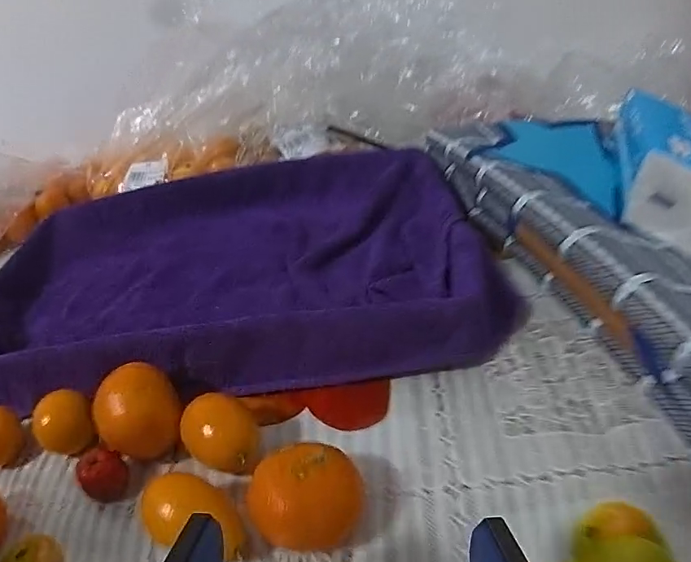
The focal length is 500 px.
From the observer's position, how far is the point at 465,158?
1.052 ft

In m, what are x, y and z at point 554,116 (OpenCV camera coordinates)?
(0.204, -0.173, 0.454)

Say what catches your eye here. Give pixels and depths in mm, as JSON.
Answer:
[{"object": "oranges", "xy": [137, 410], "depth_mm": 190}, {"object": "blue tissue pack", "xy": [686, 186], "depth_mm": 246}, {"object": "purple towel tray", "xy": [247, 267], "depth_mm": 319}]

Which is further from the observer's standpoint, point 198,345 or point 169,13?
point 169,13

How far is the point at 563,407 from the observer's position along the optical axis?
0.666 ft

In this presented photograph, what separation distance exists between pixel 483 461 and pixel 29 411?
24.0 centimetres

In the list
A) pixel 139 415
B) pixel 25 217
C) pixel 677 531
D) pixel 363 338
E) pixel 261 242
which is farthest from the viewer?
pixel 25 217

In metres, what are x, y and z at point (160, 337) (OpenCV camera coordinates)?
(-0.085, 0.024, 0.220)

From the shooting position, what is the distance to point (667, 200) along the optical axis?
0.842ft

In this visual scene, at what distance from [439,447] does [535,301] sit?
116 millimetres

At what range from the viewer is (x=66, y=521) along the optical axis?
7.08 inches

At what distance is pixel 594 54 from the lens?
477 millimetres

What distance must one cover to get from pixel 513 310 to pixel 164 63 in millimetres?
446

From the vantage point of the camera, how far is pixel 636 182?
263 mm

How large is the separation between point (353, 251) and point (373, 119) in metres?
0.174

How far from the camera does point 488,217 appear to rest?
1.035 feet

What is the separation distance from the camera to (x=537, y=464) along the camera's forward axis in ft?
0.593
